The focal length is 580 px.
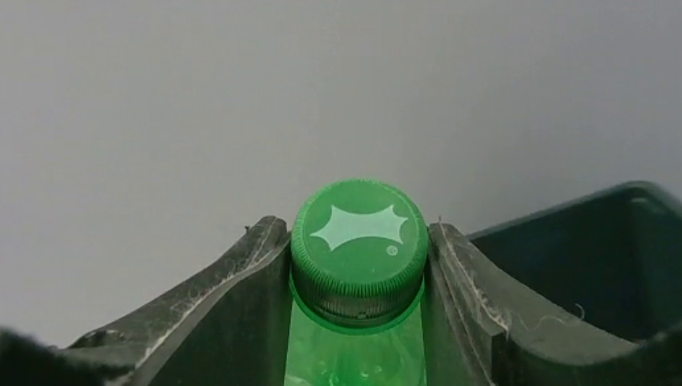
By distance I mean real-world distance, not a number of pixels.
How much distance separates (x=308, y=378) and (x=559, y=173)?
1.837 ft

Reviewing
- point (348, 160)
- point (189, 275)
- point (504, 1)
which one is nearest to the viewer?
point (504, 1)

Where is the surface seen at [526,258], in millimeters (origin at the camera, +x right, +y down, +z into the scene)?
(189, 66, 578)

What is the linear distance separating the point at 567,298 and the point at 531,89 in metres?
0.22

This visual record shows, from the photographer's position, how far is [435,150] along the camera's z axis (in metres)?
0.63

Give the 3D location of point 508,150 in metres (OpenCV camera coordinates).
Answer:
(0.187, -0.048, 0.630)

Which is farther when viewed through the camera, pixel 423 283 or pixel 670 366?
pixel 423 283

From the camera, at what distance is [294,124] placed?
0.62m

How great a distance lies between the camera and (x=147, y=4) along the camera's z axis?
56.7 cm

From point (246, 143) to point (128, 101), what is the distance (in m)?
0.13

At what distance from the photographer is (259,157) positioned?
63.4cm

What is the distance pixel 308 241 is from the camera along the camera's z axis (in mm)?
125

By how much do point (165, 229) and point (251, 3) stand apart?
0.907 feet

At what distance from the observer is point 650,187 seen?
1.732ft

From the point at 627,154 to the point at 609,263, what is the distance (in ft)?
0.45

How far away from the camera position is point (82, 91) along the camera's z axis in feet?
1.99

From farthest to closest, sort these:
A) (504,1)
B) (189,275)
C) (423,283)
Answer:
(189,275)
(504,1)
(423,283)

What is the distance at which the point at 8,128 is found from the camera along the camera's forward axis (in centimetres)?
62.3

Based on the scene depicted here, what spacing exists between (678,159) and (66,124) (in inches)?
26.69

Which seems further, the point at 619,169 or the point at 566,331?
the point at 619,169

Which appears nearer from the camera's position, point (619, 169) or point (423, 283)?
point (423, 283)

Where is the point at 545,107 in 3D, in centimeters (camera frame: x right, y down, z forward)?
(22.3, -9.3, 61.0)

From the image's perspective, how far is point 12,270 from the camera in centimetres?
69.3
